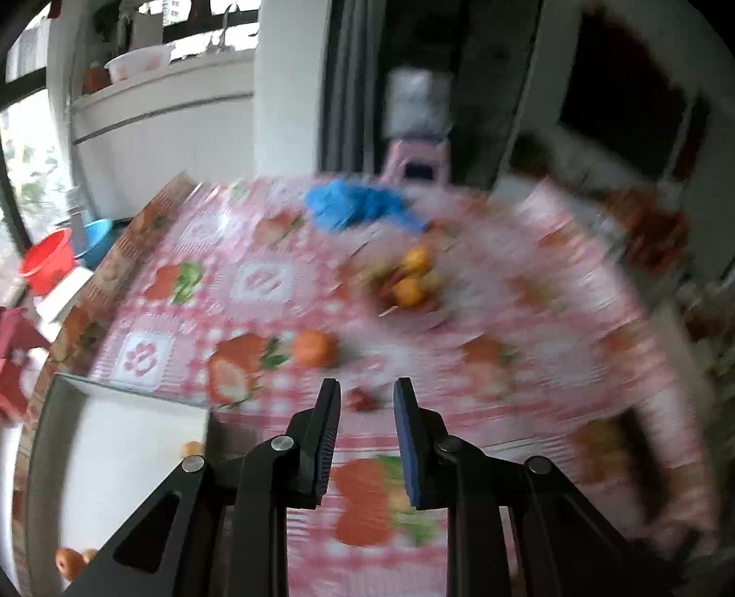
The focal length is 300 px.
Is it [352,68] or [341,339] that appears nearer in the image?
[341,339]

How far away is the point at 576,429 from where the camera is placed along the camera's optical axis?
0.248 meters

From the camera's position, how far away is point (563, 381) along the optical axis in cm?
29.3

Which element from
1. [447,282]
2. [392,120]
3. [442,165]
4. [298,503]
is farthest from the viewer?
[442,165]

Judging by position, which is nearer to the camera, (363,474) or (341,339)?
(363,474)

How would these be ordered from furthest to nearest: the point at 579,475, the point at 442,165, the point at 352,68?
the point at 442,165, the point at 352,68, the point at 579,475

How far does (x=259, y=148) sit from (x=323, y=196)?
2.926ft

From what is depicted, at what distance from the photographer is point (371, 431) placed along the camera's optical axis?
24.2 centimetres

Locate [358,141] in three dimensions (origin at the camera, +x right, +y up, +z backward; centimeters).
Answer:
(-4.0, 66.8, -113.5)

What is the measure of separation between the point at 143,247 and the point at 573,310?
69.0cm

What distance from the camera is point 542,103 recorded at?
4.789 ft

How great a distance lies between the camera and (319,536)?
0.565 feet

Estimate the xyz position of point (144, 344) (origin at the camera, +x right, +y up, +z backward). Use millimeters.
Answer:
(-256, -49, -268)

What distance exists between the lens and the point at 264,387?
10.22 inches

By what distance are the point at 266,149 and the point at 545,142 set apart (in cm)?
189.7

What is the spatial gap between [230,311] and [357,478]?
22.8cm

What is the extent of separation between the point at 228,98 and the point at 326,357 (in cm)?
132.6

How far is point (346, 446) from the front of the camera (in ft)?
0.755

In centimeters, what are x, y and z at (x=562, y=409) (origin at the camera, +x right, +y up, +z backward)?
(22.1, -12.3, -26.7)

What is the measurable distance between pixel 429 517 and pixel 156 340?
0.332 metres

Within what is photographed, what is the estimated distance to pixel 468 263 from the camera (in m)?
0.427

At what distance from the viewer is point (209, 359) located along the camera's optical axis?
0.890 ft

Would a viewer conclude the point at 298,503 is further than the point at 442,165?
No
